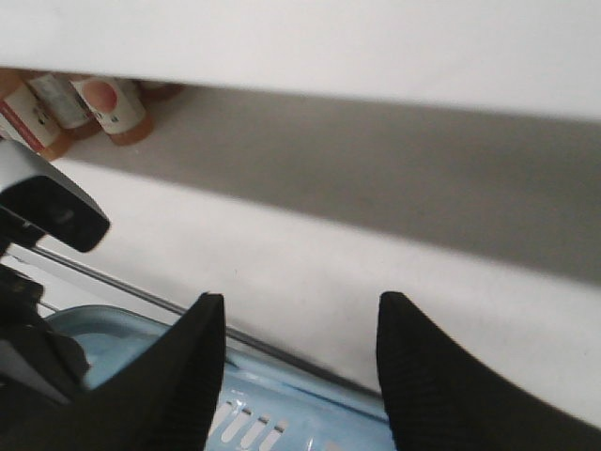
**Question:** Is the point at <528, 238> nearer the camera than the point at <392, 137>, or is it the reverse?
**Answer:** the point at <528, 238>

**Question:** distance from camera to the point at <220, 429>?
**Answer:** 0.346 m

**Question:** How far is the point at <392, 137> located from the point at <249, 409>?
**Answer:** 0.329 m

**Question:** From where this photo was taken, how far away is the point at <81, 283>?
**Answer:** 0.521 m

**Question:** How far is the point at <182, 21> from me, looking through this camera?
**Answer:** 0.140 m

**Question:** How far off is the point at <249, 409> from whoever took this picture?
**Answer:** 0.343 m

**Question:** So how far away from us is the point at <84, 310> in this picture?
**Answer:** 0.334 m

